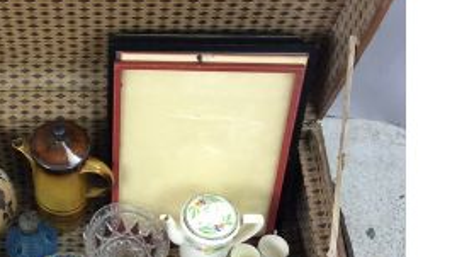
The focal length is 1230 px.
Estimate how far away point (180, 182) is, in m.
2.20
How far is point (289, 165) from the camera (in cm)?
215.6
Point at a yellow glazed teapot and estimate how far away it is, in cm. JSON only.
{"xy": [63, 171], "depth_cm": 207.6}
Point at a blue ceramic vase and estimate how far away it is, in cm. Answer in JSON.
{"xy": [29, 244], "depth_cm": 213.8}
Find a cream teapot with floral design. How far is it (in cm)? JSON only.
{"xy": [209, 228], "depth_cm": 208.3}
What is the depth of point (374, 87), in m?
2.42
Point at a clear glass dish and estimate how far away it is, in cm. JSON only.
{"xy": [126, 242], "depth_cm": 222.7}
